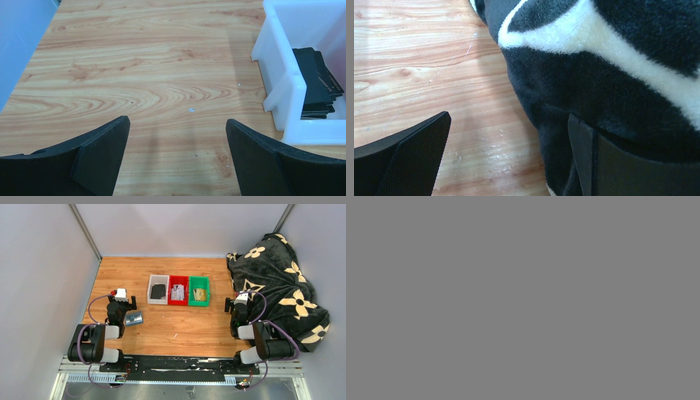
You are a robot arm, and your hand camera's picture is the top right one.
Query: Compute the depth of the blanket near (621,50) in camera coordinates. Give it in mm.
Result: about 77 mm
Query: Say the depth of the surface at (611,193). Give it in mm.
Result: about 85 mm
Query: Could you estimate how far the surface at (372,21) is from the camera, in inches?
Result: about 7.8 in
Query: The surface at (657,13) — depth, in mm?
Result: about 64 mm
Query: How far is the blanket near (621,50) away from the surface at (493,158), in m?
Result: about 0.141 m
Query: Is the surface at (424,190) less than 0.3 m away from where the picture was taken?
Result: yes
